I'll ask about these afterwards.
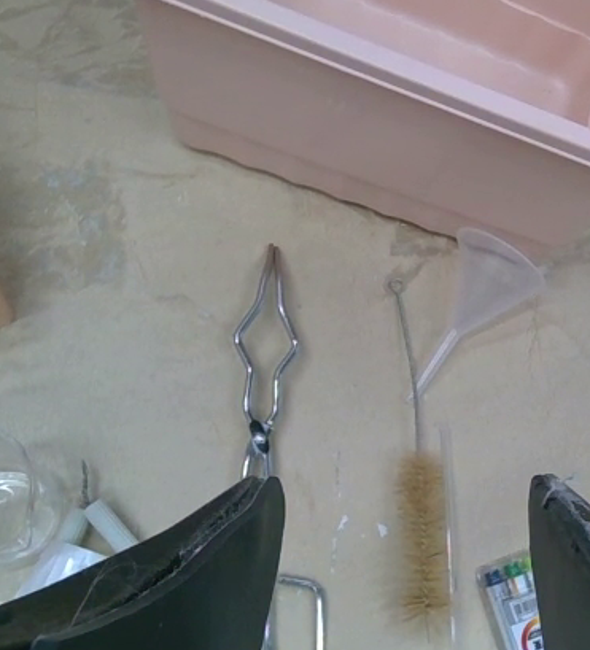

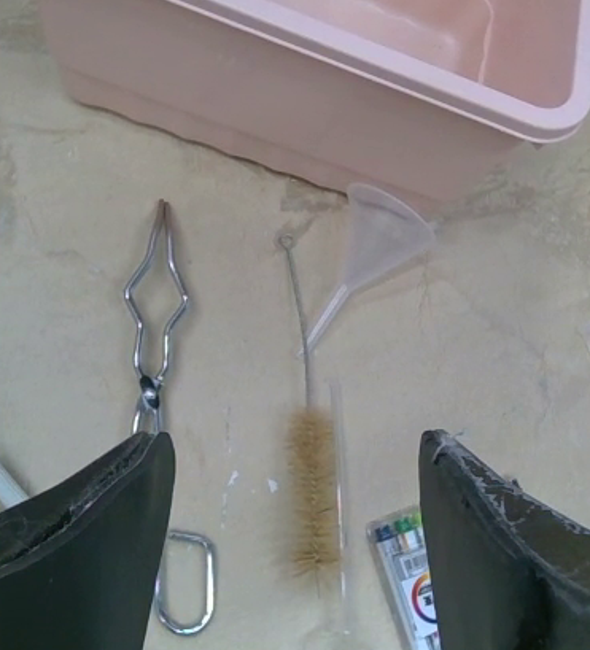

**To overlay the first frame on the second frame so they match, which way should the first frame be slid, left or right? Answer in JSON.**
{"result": "left"}

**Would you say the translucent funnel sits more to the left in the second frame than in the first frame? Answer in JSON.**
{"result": "yes"}

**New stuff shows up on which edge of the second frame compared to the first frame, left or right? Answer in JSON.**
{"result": "right"}

